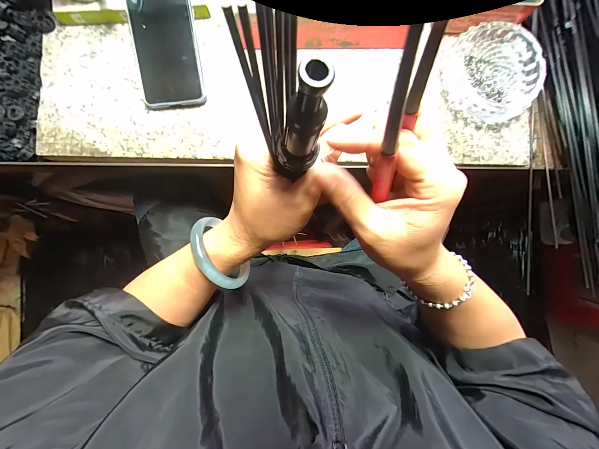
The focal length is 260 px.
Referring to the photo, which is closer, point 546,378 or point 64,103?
point 546,378

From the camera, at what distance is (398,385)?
217mm

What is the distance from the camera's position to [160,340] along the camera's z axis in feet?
0.824

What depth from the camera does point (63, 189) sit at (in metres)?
0.608

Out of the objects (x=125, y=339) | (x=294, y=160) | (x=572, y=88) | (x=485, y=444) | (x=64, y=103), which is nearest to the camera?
(x=294, y=160)

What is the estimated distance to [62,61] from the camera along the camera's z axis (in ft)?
1.051

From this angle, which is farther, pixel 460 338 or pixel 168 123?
pixel 168 123

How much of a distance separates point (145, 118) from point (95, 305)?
223 millimetres

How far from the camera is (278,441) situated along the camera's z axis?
17.6cm

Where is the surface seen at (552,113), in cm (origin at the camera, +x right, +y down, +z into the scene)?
(35.9, -15.8, 36.8)

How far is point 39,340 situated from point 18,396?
39 millimetres

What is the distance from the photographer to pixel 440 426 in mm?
185

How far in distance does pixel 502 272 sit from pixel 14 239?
169.6 centimetres

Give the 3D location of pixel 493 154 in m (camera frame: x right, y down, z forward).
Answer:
(0.264, -0.095, 0.353)

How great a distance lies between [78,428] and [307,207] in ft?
0.676

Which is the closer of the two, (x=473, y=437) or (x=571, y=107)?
(x=473, y=437)

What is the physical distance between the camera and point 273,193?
0.556 feet

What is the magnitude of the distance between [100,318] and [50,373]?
0.150ft

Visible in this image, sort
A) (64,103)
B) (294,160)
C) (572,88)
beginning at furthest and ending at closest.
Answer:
(572,88) → (64,103) → (294,160)

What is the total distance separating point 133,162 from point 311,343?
303 millimetres

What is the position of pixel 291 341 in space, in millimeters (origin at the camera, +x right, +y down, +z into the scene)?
(-8, 107, 237)

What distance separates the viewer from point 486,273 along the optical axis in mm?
948

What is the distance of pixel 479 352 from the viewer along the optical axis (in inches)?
9.74
